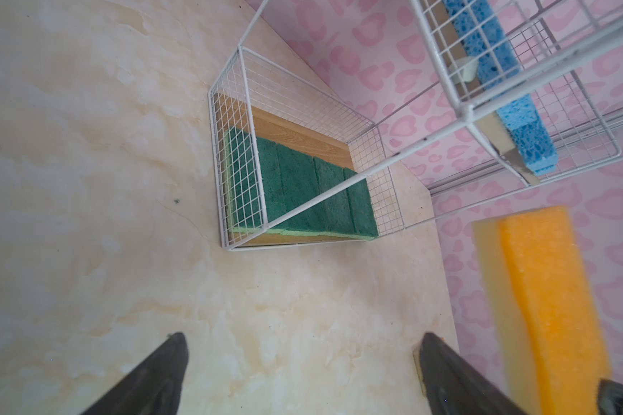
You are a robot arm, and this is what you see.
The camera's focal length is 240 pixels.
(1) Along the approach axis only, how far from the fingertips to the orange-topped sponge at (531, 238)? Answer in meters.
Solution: 0.06
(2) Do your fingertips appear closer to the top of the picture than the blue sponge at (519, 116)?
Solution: no
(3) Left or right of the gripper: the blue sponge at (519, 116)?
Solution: right
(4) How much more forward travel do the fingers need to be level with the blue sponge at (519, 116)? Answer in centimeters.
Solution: 9
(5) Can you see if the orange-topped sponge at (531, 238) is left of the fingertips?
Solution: no
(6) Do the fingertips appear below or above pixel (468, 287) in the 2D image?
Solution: below
